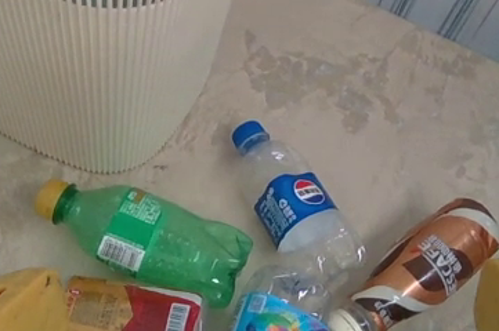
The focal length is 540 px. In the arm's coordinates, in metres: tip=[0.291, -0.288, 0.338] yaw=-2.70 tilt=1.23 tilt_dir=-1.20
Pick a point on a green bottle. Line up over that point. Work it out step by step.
Green bottle: pixel (149, 239)
Going straight down, the gripper lands: below the image
Offset right in the image ~ -0.030 m
Offset up in the image ~ 0.142 m
Image right, in the arm's axes = (cos(yaw), sin(yaw)) = (cos(-2.70), sin(-2.70)) = (-0.904, -0.427)
Image up, in the arm's axes = (-sin(yaw), cos(yaw)) = (0.427, -0.904)
Move = offset right * image right + offset up * image up = -0.030 * (-0.904, -0.427) + 0.142 * (0.427, -0.904) = (0.088, -0.116) m
Goal = tip + move = (0.291, -0.288) + (0.088, -0.116) = (0.379, -0.404) m
Distance to move = sqrt(0.088**2 + (-0.116)**2) = 0.146 m
Lined up before moving (within 0.02 m)? 0.146 >= 0.02, so no
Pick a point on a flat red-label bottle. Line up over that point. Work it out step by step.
Flat red-label bottle: pixel (136, 322)
Going straight down, the gripper lands: below the image
Offset right in the image ~ -0.030 m
Offset up in the image ~ 0.086 m
Image right, in the arm's axes = (cos(yaw), sin(yaw)) = (cos(-2.70), sin(-2.70)) = (-0.904, -0.427)
Image up, in the arm's axes = (-sin(yaw), cos(yaw)) = (0.427, -0.904)
Move = offset right * image right + offset up * image up = -0.030 * (-0.904, -0.427) + 0.086 * (0.427, -0.904) = (0.064, -0.065) m
Goal = tip + move = (0.291, -0.288) + (0.064, -0.065) = (0.355, -0.353) m
Distance to move = sqrt(0.064**2 + (-0.065)**2) = 0.091 m
Lined up before moving (within 0.02 m)? 0.091 >= 0.02, so no
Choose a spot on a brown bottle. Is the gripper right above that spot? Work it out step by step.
Brown bottle: pixel (419, 275)
Going straight down, the gripper lands: below the image
Offset right in the image ~ 0.172 m
Offset up in the image ~ 0.140 m
Image right, in the arm's axes = (cos(yaw), sin(yaw)) = (cos(-2.70), sin(-2.70)) = (-0.904, -0.427)
Image up, in the arm's axes = (-sin(yaw), cos(yaw)) = (0.427, -0.904)
Move = offset right * image right + offset up * image up = 0.172 * (-0.904, -0.427) + 0.140 * (0.427, -0.904) = (-0.096, -0.200) m
Goal = tip + move = (0.291, -0.288) + (-0.096, -0.200) = (0.195, -0.488) m
Distance to move = sqrt((-0.096)**2 + (-0.200)**2) = 0.222 m
Lined up (within 0.02 m)? 0.222 >= 0.02, so no
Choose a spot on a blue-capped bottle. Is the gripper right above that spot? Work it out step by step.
Blue-capped bottle: pixel (288, 204)
Going straight down, the gripper lands: below the image
Offset right in the image ~ 0.071 m
Offset up in the image ~ 0.187 m
Image right, in the arm's axes = (cos(yaw), sin(yaw)) = (cos(-2.70), sin(-2.70)) = (-0.904, -0.427)
Image up, in the arm's axes = (-sin(yaw), cos(yaw)) = (0.427, -0.904)
Move = offset right * image right + offset up * image up = 0.071 * (-0.904, -0.427) + 0.187 * (0.427, -0.904) = (0.016, -0.199) m
Goal = tip + move = (0.291, -0.288) + (0.016, -0.199) = (0.307, -0.487) m
Distance to move = sqrt(0.016**2 + (-0.199)**2) = 0.200 m
Lined up (within 0.02 m)? 0.200 >= 0.02, so no
